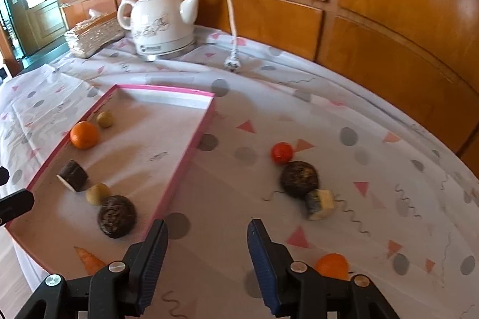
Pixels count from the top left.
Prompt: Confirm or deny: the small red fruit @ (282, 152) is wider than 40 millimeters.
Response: no

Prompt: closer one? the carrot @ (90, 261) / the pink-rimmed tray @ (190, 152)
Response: the carrot

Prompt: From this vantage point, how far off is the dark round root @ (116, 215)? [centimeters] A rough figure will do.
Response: 20 centimeters

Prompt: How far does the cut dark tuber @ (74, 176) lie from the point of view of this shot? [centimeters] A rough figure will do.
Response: 23 centimeters

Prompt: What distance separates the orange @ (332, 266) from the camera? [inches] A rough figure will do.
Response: 6 inches

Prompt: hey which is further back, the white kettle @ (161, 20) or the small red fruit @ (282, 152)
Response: the white kettle

